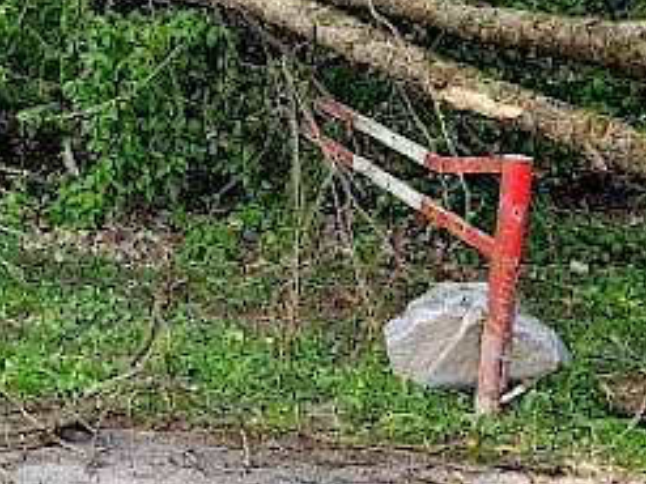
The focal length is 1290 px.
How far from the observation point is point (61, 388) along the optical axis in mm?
5498

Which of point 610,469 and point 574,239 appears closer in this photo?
point 610,469

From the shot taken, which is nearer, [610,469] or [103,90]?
[610,469]

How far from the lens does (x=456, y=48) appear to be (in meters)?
7.54

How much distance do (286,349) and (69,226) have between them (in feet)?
6.97

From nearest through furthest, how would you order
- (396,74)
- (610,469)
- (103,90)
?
(610,469), (396,74), (103,90)

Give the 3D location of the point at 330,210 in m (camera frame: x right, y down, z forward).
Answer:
(0.04, -0.18, 7.53)

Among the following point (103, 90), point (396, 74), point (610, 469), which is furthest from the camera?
point (103, 90)

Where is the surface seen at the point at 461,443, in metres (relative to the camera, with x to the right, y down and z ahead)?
(0.54, 0.81, 5.45)

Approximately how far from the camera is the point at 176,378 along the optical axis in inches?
232

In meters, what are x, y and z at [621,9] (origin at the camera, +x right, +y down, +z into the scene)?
(1.78, -1.42, 8.15)

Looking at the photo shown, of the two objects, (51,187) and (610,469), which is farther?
(51,187)

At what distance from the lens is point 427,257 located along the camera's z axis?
787 cm

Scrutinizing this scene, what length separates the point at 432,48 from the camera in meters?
7.37

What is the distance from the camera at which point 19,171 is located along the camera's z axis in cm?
793

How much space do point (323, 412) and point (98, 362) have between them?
3.45ft

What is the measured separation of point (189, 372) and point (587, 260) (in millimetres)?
2943

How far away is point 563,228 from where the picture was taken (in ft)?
26.3

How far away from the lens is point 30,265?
24.1ft

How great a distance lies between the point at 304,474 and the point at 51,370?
4.58 feet

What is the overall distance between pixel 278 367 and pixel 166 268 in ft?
5.30

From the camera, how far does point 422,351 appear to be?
5915mm

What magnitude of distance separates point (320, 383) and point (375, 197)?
6.83 feet
